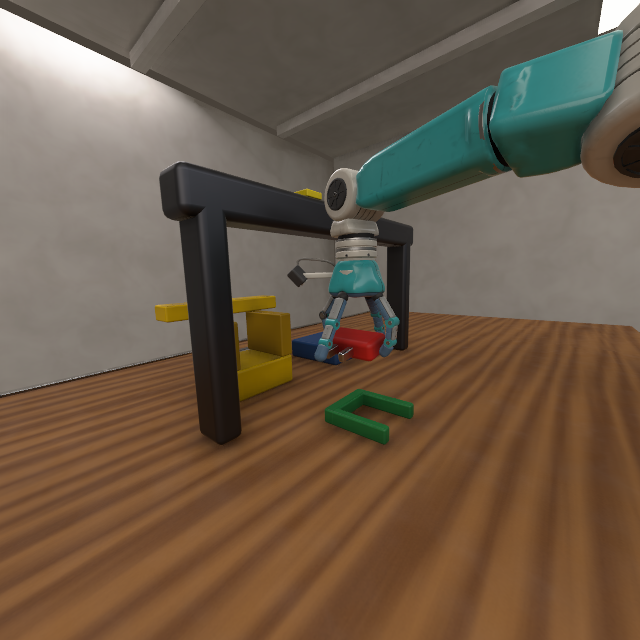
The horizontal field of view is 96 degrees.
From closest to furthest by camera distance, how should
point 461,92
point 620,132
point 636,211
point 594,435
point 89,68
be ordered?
point 620,132, point 594,435, point 89,68, point 636,211, point 461,92

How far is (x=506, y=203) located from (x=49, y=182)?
193.25 inches

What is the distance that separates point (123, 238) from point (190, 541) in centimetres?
353.5

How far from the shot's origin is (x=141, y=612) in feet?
0.650

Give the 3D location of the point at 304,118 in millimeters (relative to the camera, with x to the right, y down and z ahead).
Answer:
(-199, -2588, 3671)

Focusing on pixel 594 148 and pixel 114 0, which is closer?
pixel 594 148

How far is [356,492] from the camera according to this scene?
30.1 cm

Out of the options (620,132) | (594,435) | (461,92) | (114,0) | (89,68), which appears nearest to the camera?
(620,132)

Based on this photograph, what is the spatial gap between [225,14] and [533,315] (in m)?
4.404

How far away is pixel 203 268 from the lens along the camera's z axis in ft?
1.144

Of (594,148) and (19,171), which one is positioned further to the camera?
(19,171)

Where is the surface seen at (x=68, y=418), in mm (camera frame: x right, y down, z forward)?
(-424, 166, 481)

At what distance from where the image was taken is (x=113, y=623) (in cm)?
19.2

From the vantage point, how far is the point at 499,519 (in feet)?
0.867

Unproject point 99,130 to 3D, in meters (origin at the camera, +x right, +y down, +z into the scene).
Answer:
(-2.146, -1.844, 2.782)

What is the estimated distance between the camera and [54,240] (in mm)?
2598

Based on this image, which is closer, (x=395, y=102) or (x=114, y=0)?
(x=114, y=0)

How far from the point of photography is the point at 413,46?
8.717 ft

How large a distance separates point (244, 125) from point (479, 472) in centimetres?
483.5

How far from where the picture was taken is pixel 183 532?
10.22 inches

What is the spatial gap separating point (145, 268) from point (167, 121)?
1.690 m

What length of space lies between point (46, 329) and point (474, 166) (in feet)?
11.596

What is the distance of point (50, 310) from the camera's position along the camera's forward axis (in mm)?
2615
